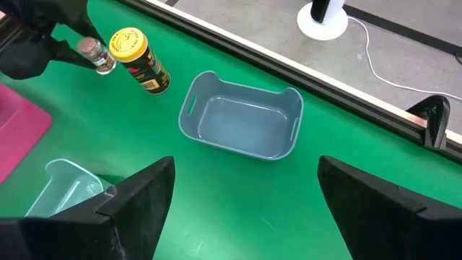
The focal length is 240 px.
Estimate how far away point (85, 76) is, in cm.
43.3
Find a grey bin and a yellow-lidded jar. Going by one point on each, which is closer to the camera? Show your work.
Grey bin: pixel (241, 118), depth ≈ 36.8 cm
Yellow-lidded jar: pixel (128, 48), depth ≈ 30.6 cm
Depths: 30.6 < 36.8
Answer: yellow-lidded jar
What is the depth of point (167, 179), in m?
0.09
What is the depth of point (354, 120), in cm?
35.3
